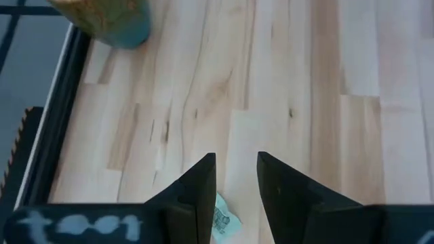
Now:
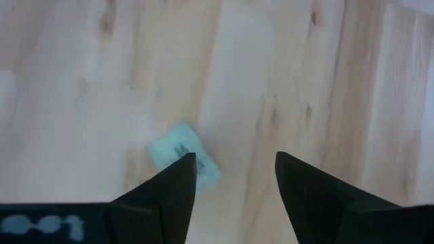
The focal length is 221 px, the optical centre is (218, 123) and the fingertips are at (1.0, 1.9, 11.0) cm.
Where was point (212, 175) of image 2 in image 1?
[236, 226]
